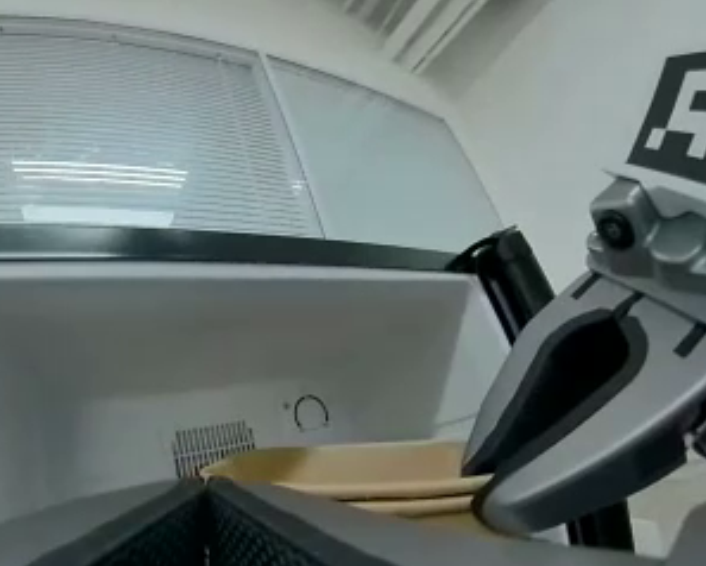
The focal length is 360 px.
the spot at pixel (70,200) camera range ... 580 mm
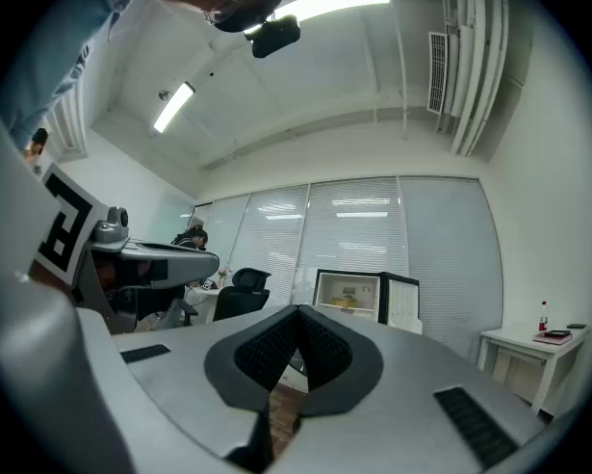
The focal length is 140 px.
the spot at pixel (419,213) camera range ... 1205 mm
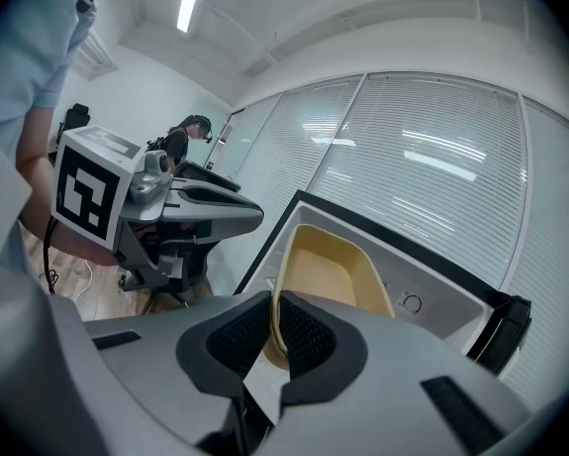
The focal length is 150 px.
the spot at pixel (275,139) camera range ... 1372 mm
